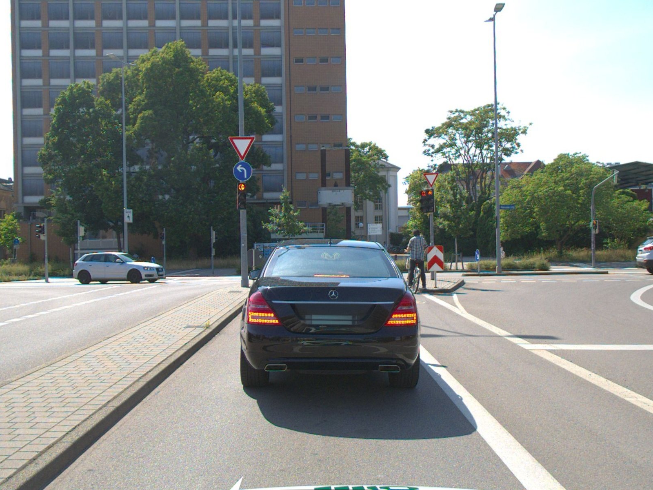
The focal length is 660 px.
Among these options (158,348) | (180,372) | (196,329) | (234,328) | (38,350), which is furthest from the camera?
(234,328)

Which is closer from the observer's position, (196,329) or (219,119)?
(196,329)

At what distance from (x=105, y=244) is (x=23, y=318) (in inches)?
2438

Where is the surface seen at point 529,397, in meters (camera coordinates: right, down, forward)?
(2.04, 1.46, 6.62)

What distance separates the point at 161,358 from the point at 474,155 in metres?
71.0

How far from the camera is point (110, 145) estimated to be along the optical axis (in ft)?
187

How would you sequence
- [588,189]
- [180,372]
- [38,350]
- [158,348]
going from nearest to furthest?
[180,372], [158,348], [38,350], [588,189]

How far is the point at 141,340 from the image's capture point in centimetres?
940

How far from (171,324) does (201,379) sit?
4.17 m

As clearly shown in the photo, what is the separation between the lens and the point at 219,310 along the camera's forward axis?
44.1 feet

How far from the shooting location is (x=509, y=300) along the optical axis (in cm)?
1739

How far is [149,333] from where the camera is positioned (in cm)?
1011

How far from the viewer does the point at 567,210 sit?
48484 millimetres

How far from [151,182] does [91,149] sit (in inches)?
239

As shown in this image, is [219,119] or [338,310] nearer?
[338,310]

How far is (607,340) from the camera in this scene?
1049 centimetres

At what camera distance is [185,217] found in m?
57.6

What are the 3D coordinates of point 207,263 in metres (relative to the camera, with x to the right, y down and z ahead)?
(-10.51, 1.55, 58.28)

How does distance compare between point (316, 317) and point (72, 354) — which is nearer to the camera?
point (316, 317)

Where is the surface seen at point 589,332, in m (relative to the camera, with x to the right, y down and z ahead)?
(4.52, 1.44, 11.31)

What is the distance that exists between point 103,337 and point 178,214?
48.8 meters

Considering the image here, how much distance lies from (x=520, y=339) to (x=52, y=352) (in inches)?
278

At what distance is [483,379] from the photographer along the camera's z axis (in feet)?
24.4
